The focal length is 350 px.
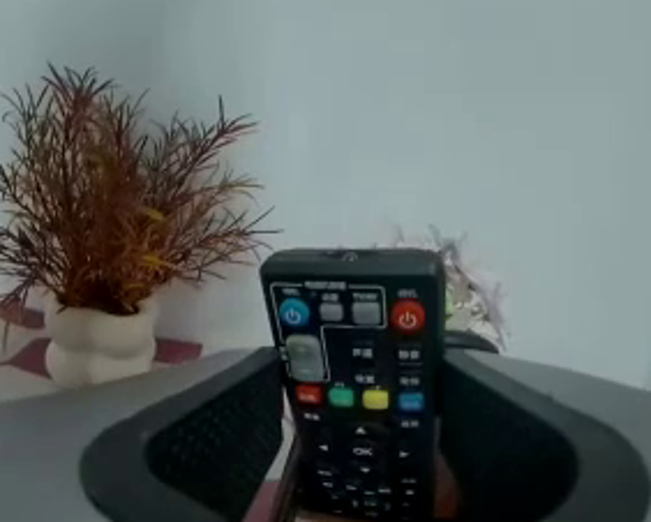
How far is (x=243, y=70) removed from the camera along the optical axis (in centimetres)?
34.4

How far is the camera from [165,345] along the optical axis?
1.319 ft

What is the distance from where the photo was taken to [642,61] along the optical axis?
473 mm

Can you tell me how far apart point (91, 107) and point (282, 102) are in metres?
0.203

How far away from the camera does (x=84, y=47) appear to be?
299mm

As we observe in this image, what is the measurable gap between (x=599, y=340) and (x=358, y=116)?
66.8cm

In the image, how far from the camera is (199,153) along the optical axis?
0.257 meters

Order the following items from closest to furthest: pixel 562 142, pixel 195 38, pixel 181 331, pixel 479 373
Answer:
1. pixel 479 373
2. pixel 195 38
3. pixel 181 331
4. pixel 562 142

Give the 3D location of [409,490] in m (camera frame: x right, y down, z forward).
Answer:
(0.027, 0.080, 0.113)

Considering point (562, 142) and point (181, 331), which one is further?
point (562, 142)

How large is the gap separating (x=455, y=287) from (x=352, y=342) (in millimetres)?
229

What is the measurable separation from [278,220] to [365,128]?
0.151 m

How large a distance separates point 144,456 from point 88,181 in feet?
1.008

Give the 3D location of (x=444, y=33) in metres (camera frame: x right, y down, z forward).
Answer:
(0.156, -0.295, 0.377)

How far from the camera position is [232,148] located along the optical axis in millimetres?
364

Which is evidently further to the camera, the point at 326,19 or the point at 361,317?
the point at 326,19

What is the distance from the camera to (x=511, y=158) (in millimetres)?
449

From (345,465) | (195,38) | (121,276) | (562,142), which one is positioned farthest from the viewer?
(562,142)

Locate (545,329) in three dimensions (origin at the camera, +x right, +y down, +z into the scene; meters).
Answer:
(0.380, 0.134, 0.554)

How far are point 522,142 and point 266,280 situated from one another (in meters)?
0.500

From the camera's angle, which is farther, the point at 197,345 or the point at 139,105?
the point at 197,345

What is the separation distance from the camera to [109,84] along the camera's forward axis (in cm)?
31.7

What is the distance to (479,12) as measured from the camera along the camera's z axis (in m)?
0.379
